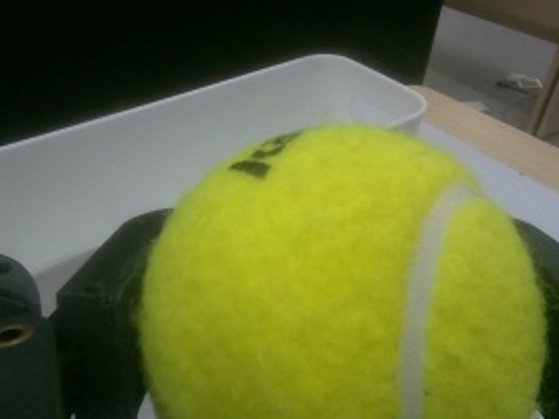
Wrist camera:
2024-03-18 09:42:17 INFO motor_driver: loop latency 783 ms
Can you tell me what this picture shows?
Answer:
A bright yellow tennis ball is seen close up between dark gripper fingers, with a white plastic container behind it.
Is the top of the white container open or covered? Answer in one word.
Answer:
Open
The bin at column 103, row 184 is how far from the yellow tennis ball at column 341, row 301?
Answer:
23.7 cm.
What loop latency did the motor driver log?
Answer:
The motor driver logged a loop latency of 783 ms.
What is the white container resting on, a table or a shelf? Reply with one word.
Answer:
Table
